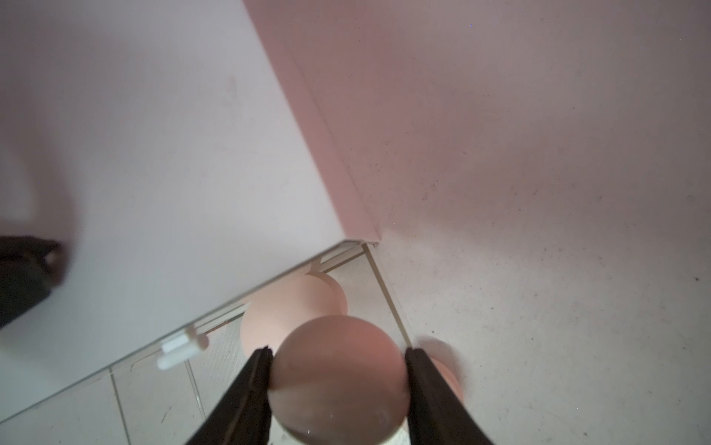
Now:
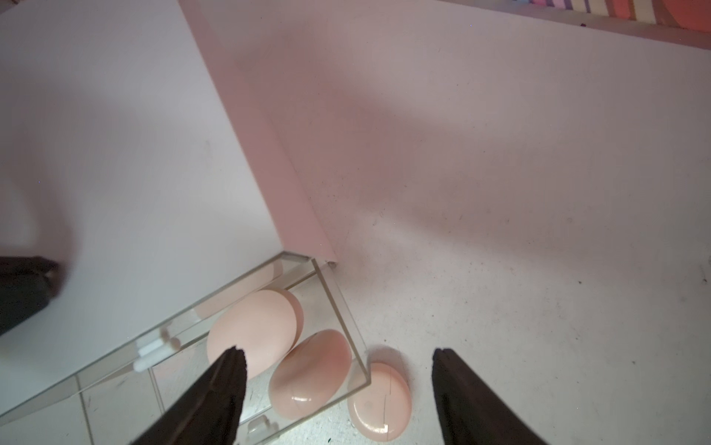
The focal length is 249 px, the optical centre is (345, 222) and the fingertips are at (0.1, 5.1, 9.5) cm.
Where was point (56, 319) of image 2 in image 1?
[60, 312]
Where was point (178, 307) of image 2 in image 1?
[204, 308]
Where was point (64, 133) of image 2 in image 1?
[67, 82]
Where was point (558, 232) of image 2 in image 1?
[671, 214]
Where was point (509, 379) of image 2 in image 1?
[585, 387]
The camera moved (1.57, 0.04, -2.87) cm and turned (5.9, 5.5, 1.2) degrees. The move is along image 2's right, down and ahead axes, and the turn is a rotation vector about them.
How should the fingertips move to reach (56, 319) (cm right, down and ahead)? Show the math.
In image 1: (60, 312)
Lens distortion: small
Without the rotation = (60, 312) rotated by (-5.9, -5.5, -1.2) degrees = (-17, 364)
Parallax in x = -17 − 56 = -73 px
Pixels from centre = -17 − 345 = -362 px
Depth = (focal length × move right − pixels from centre × move ahead) / parallax = (249 × 1.57 − (-362) × (-2.87)) / (-73) = (390.93 − 1038.94) / (-73) = -648.01 / (-73) = 8.9 cm
Right of the camera ≈ -10.3 cm
Down from the camera ≈ 3.2 cm
Offset = (right, down, depth) − fingertips = (-10.3, 3.2, 8.9) − (0.1, 5.1, 9.5) = (-10.4, -1.9, -0.6) cm
Would closing now pinch that exact spot? no
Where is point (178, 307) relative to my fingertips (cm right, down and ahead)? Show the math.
In image 1: (204, 308)
Lens distortion: small
Without the rotation = (204, 308) rotated by (-5.9, -5.5, -1.2) degrees = (165, 348)
Parallax in y = 348 − 307 = 41 px
Pixels from centre = 348 − 222 = 126 px
Depth = (focal length × move down − pixels from centre × move ahead) / parallax = (249 × 0.04 − 126 × (-2.87)) / 41 = (9.96 − (-361.62)) / 41 = 371.58 / 41 = 9.1 cm
Right of the camera ≈ -6.0 cm
Down from the camera ≈ 2.9 cm
Offset = (right, down, depth) − fingertips = (-6.0, 2.9, 9.1) − (0.1, 5.1, 9.5) = (-6.1, -2.2, -0.4) cm
Would closing now pinch that exact spot? no
